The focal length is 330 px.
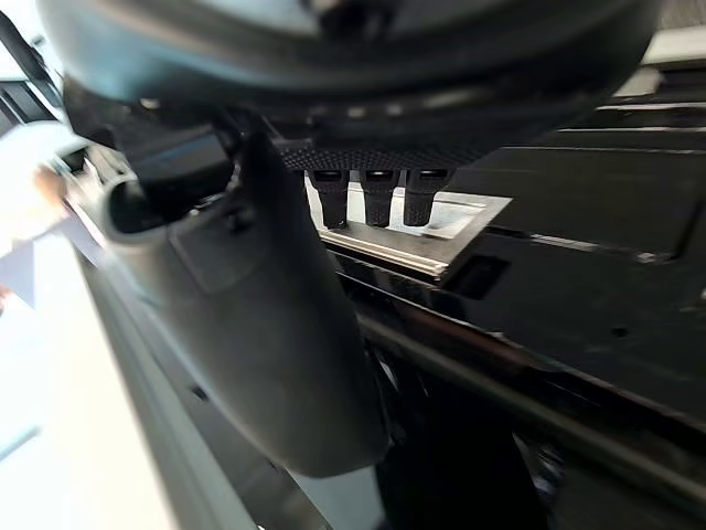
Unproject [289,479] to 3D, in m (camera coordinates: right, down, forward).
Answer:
(-0.022, 0.070, 0.110)

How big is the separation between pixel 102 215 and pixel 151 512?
7.5 cm

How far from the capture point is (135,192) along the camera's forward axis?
5.2 centimetres

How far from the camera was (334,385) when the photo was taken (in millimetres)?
74

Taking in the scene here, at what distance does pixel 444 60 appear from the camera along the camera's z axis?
4.6 cm

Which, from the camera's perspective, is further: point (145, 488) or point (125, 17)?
point (145, 488)

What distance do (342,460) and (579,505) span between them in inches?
3.16

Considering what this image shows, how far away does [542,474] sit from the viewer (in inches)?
4.31

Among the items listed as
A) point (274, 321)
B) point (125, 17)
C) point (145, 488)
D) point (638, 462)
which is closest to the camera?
point (125, 17)

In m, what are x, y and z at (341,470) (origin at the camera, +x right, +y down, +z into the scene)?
(-0.004, 0.050, 0.083)

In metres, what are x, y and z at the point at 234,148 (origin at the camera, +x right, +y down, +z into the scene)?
(-0.020, -0.019, 0.054)

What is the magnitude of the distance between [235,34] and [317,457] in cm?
8.3

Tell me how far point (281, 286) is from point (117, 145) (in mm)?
34

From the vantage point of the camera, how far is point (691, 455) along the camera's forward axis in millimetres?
102

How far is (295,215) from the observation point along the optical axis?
0.06m

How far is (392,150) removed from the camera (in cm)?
6.6

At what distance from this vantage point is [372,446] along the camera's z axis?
0.09 metres

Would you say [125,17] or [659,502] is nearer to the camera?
[125,17]

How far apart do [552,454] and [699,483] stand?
0.04 meters

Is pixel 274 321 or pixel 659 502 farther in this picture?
pixel 659 502

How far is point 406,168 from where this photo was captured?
0.249 ft

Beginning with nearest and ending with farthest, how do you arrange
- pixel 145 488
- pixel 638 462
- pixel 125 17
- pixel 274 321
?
pixel 125 17 < pixel 274 321 < pixel 145 488 < pixel 638 462
